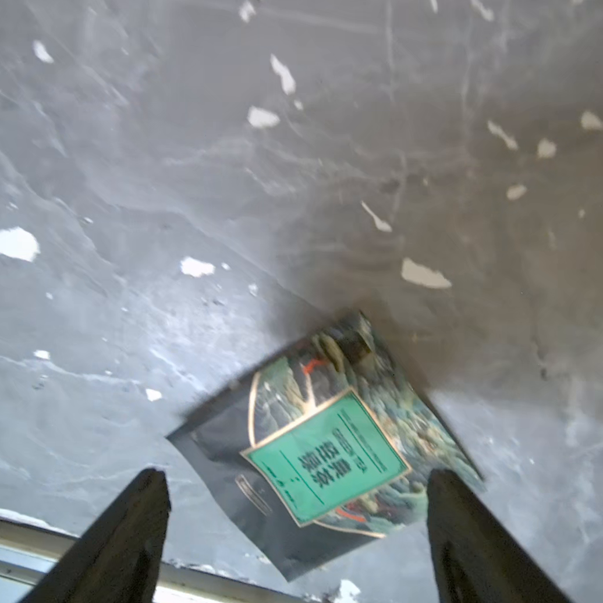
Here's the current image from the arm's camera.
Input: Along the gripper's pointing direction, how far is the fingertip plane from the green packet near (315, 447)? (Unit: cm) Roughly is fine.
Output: 4 centimeters
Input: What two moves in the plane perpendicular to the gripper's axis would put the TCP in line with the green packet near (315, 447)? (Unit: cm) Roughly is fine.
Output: right by 1 centimeter and down by 3 centimeters
